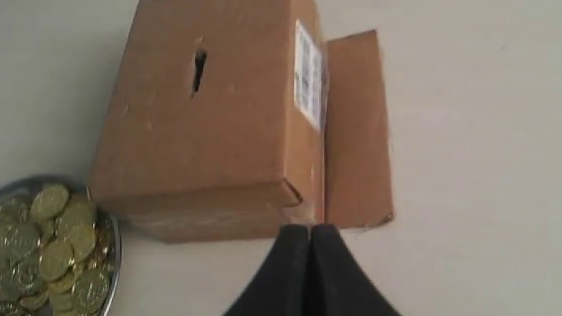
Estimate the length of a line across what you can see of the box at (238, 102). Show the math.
Physical size ≈ 15.3 cm
Opposite edges: (111, 100), (324, 104)
Apparent size = sqrt((324 - 111)^2 + (104 - 100)^2) = 213 px
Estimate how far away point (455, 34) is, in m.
0.440
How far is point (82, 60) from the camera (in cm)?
55.4
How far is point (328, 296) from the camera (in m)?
0.084
